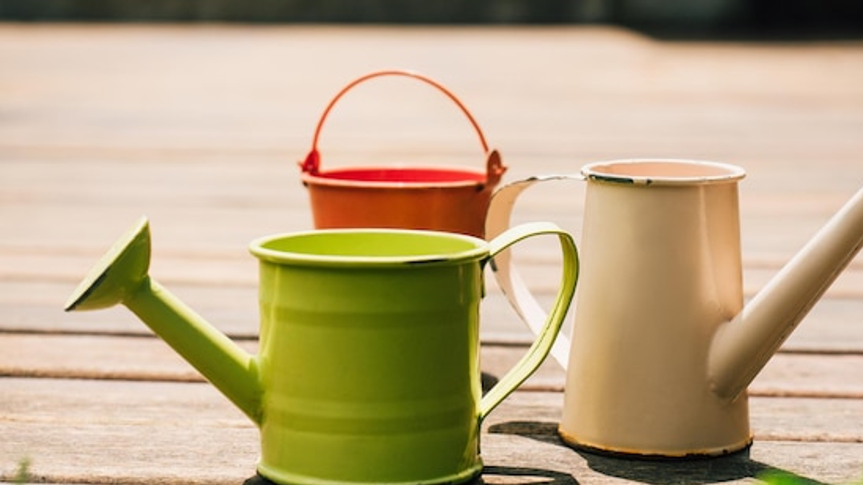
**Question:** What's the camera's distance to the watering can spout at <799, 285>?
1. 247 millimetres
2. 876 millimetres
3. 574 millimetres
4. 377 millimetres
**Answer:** 2

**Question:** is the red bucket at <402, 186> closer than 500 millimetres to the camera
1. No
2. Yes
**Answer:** 1

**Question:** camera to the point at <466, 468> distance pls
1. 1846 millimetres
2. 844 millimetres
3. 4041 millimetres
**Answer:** 2

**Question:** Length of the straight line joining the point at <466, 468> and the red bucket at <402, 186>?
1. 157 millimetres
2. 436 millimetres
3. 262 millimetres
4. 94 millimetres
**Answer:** 1

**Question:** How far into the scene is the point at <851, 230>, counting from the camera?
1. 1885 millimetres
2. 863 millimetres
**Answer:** 2

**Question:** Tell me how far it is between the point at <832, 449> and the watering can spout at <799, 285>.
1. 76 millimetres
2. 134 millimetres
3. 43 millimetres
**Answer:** 1

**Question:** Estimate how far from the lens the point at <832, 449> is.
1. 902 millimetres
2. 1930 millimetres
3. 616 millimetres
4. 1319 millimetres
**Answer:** 1

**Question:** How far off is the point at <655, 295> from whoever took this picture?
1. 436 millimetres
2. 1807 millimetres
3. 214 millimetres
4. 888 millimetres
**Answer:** 4

